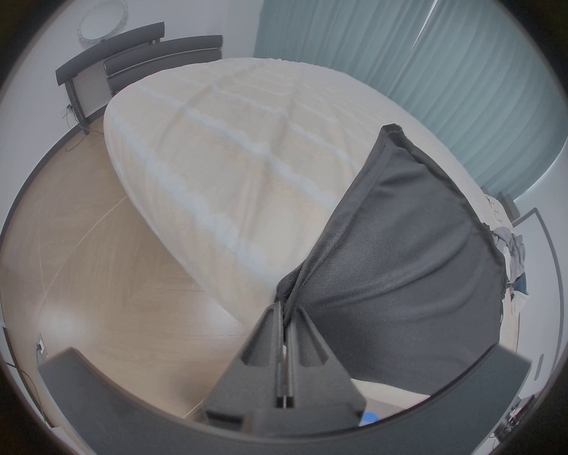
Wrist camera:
The distance between the lens and the point at (183,223) is 103mm.
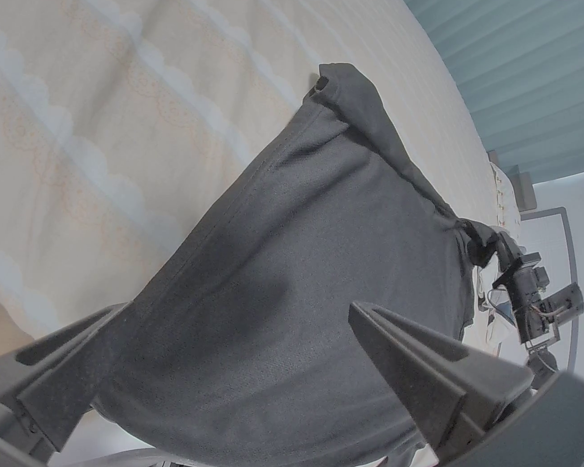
The distance between the lens and the point at (427,37) is 755mm.
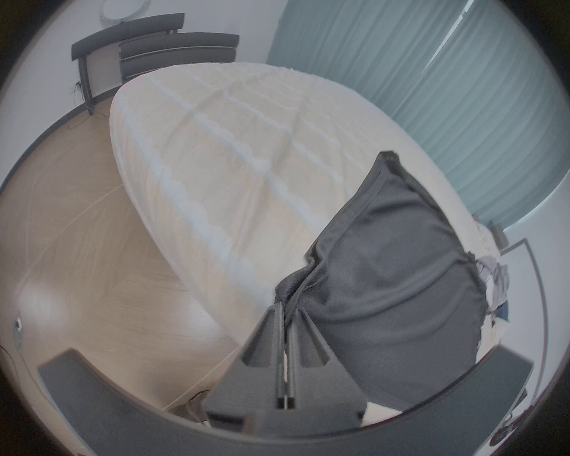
The distance between the lens and the point at (284,155) is 167mm.
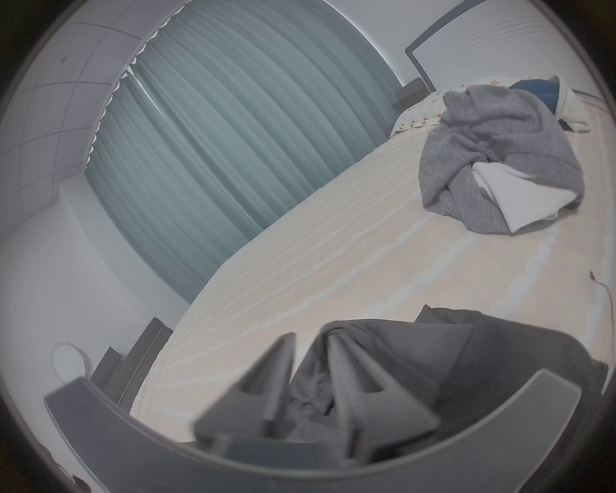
The distance between the lens and the point at (238,200) is 1307mm.
